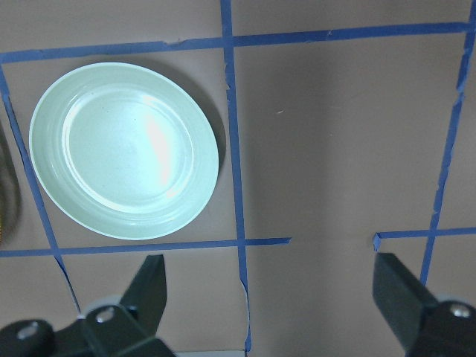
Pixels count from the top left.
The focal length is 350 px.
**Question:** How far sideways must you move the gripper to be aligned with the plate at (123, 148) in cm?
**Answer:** left 14.9 centimetres

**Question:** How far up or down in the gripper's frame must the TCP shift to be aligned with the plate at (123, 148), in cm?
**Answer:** up 2.4 centimetres

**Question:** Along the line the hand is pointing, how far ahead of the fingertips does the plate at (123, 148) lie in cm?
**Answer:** 22.8 centimetres

